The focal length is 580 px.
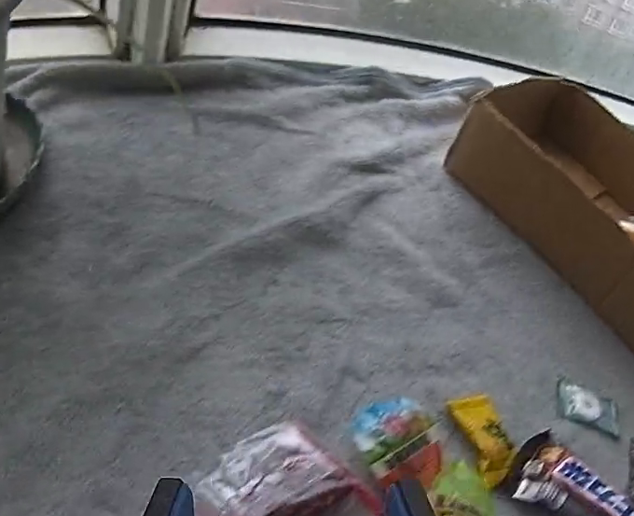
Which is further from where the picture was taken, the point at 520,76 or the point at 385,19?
the point at 520,76

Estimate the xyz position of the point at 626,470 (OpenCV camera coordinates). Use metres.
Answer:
(0.171, 0.109, 0.264)

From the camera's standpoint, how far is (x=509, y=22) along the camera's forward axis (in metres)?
0.511

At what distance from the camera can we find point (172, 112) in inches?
14.42

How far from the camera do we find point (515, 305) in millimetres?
326

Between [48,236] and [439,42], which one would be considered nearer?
[48,236]

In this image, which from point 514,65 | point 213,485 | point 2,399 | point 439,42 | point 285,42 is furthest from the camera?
point 514,65

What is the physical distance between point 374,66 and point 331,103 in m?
0.063

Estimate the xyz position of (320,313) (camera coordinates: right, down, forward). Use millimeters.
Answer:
(2, 27, 279)

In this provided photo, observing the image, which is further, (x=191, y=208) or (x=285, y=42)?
(x=285, y=42)

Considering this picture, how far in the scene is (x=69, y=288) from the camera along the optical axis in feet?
0.818

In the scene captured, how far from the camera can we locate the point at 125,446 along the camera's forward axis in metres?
0.206

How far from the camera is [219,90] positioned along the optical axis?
15.59 inches

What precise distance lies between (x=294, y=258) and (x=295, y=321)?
0.135ft

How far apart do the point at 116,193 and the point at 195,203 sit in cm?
4.4

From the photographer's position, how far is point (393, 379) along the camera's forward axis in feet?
0.868

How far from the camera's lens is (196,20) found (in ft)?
1.380

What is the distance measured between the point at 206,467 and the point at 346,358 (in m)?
0.086

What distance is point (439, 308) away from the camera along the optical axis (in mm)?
305

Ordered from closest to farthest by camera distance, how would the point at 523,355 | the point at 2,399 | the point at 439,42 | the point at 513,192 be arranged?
the point at 2,399
the point at 523,355
the point at 513,192
the point at 439,42

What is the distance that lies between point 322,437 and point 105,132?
0.748 feet

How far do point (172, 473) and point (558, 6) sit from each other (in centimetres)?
54.5

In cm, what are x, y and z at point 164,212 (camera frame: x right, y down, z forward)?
(-8.1, -2.6, 29.9)
